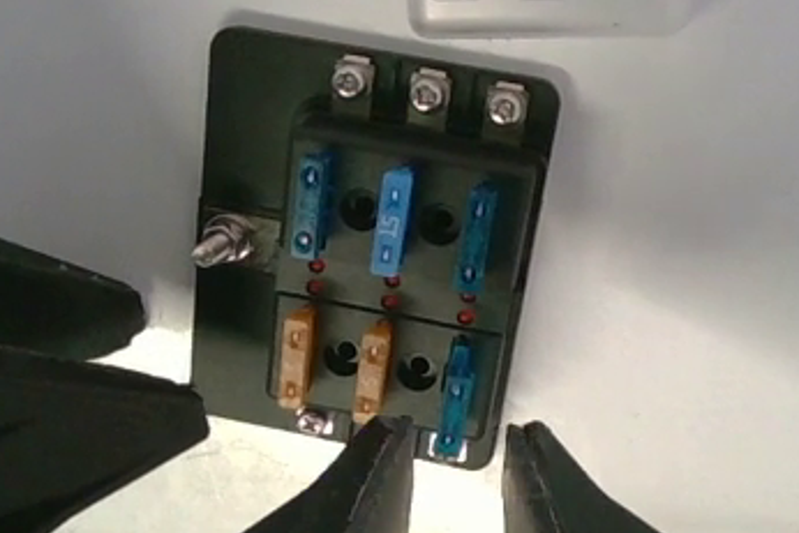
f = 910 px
How far is it from the fingertips to the small blue fuse at pixel (315,171)?
Close to 5.8 cm.
